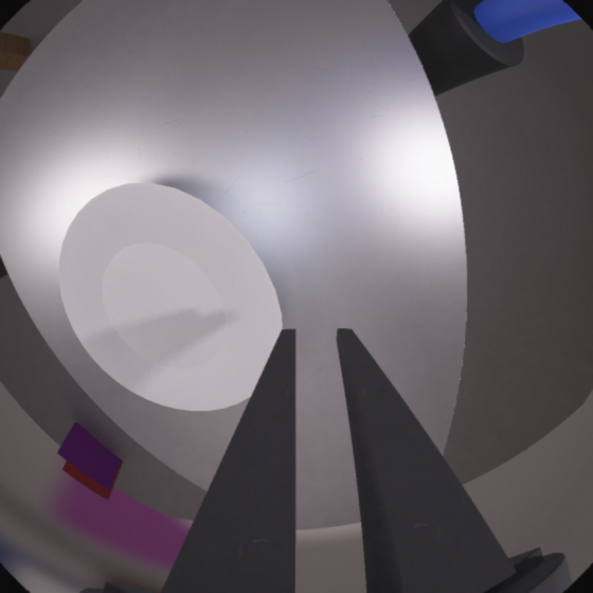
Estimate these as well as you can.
From where this photo was taken, how far away is the plate located at <168, 297>? Answer: 20.1 cm
is the spot at pixel <219, 94> further away than 22 cm from cam
(yes/no) Answer: no
Roughly how far is the spot at pixel <194, 233> from the spot at pixel <402, 244> in the actual scene? Answer: 16.3 cm
